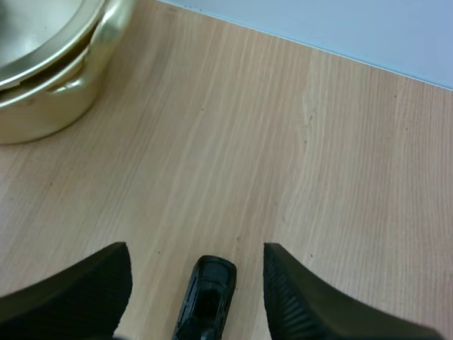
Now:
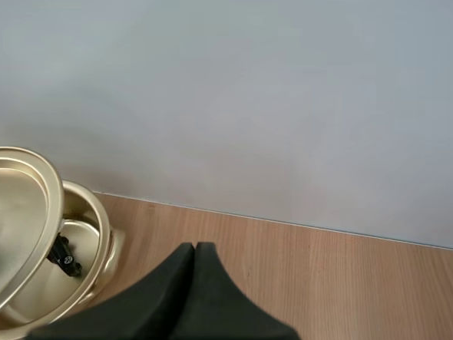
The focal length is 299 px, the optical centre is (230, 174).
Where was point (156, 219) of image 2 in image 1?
[178, 28]
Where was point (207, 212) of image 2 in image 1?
[255, 31]
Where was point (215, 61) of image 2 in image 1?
out of view
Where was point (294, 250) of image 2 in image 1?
[375, 98]
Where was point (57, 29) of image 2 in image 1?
out of view
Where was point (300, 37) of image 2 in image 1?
out of view
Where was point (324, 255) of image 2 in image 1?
[415, 111]
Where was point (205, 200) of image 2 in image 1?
[258, 4]
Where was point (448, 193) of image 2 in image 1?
out of view
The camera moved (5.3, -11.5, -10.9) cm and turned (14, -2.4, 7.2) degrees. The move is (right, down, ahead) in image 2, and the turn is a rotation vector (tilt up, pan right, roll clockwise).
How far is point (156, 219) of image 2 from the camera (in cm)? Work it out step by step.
Match in image 1: (178, 28)
Lens distortion: small
Without the rotation = (178, 28) rotated by (-14, 2.4, -7.2) degrees = (182, 117)
Parallax in y = 117 - 219 = -102 px
Pixels from centre = 117 - 174 = -57 px
Depth = (focal length * move down - pixels from centre * move ahead) / parallax = (299 * (-11.5) - (-57) * (-10.9)) / (-102) = (-3438.5 - 621.3) / (-102) = -4059.8 / (-102) = 39.8 cm
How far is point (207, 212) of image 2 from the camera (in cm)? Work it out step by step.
Match in image 1: (255, 31)
Lens distortion: small
Without the rotation = (255, 31) rotated by (-14, 2.4, -7.2) degrees = (253, 110)
Parallax in y = 110 - 212 = -102 px
Pixels from centre = 110 - 174 = -64 px
Depth = (focal length * move down - pixels from centre * move ahead) / parallax = (299 * (-11.5) - (-64) * (-10.9)) / (-102) = (-3438.5 - 697.6) / (-102) = -4136.1 / (-102) = 40.6 cm
